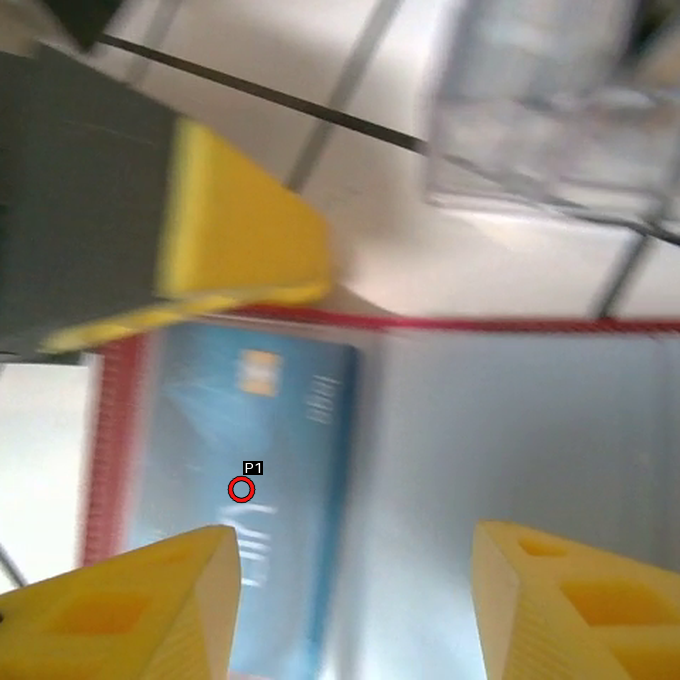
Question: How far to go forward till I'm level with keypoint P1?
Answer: Roughly 1.9 inches.

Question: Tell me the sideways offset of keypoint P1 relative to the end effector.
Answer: Around 1.1 inches left.

